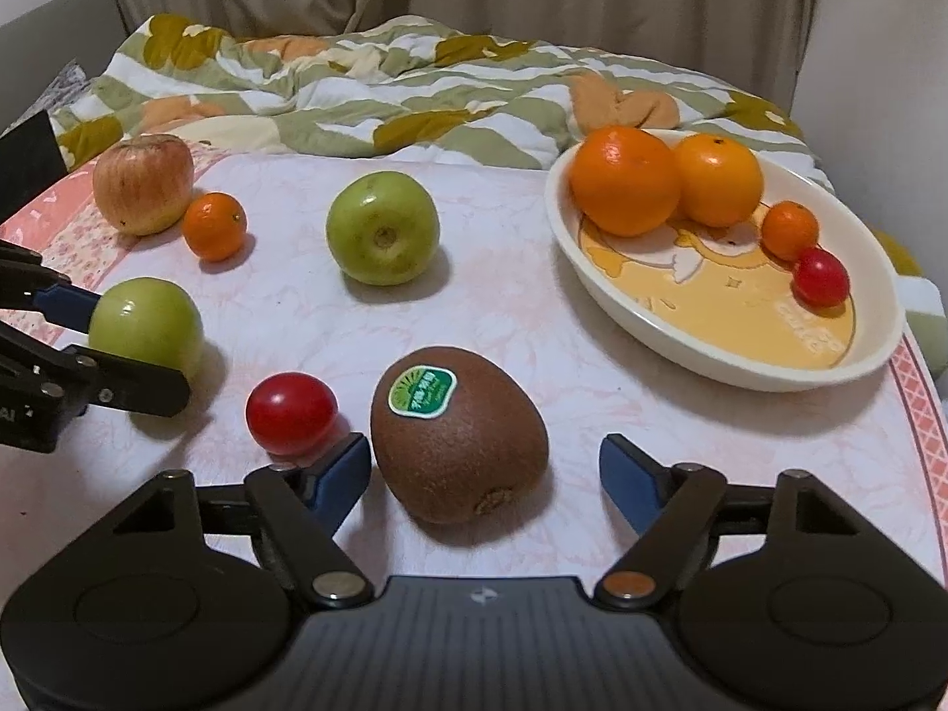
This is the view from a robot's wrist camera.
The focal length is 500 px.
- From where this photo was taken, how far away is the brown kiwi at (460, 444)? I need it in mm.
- Close to 133 mm.
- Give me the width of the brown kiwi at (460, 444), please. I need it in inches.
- 1.9 in
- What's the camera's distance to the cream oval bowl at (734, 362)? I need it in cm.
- Its depth is about 15.8 cm.
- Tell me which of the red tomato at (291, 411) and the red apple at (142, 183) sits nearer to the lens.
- The red tomato is closer to the camera.
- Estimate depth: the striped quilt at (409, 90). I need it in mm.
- Roughly 861 mm from the viewpoint.
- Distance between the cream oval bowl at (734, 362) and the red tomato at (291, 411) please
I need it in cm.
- Just about 15.3 cm.
